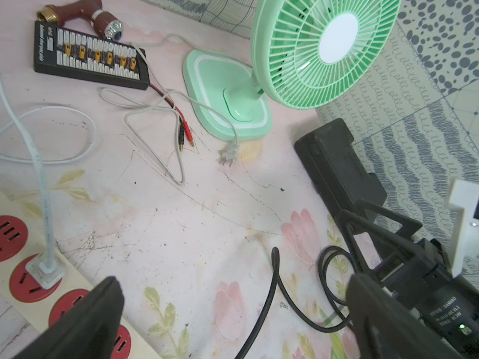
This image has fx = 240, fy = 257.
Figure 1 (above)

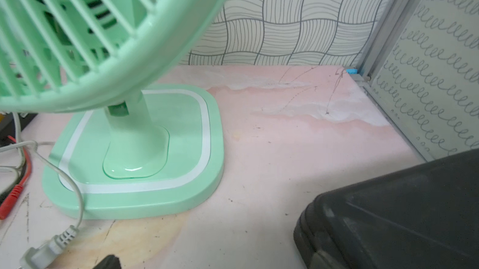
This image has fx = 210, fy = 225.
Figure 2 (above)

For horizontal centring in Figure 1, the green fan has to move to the left.
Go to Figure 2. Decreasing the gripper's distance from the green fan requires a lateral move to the left.
